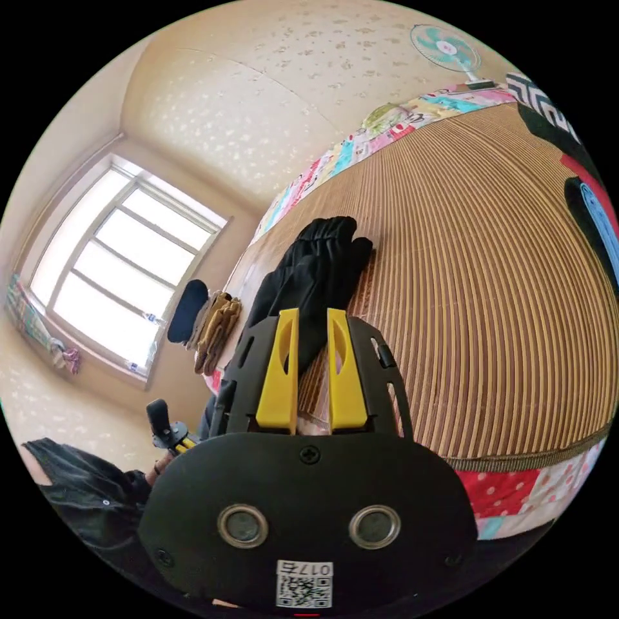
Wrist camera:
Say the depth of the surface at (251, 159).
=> around 1.333 m
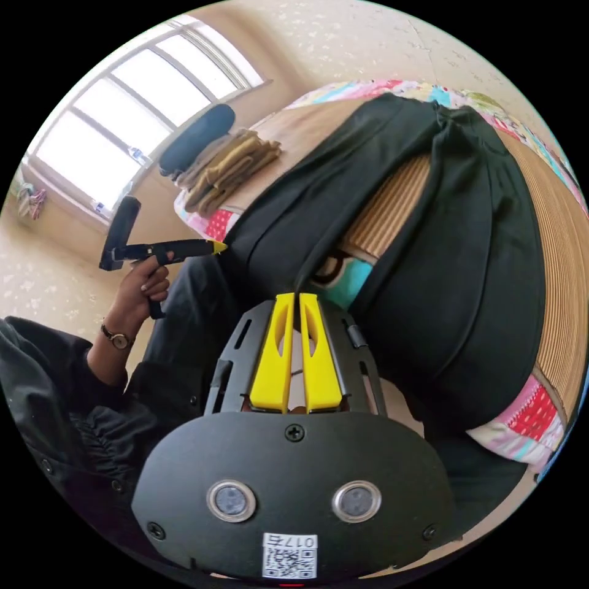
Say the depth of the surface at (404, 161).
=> around 0.205 m
